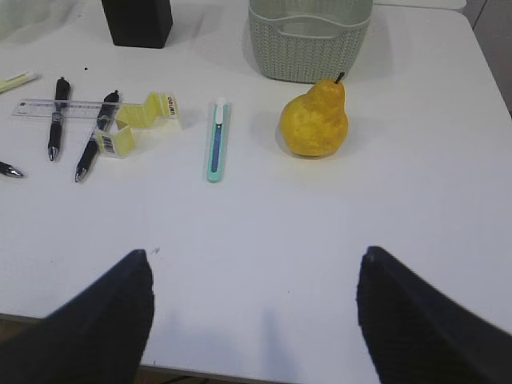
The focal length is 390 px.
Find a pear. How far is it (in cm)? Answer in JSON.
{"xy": [314, 122], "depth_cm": 40.3}
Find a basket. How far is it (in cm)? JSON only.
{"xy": [308, 41], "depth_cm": 46.4}
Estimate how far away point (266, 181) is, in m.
0.422
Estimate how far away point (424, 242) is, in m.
0.376
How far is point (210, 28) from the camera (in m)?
0.610
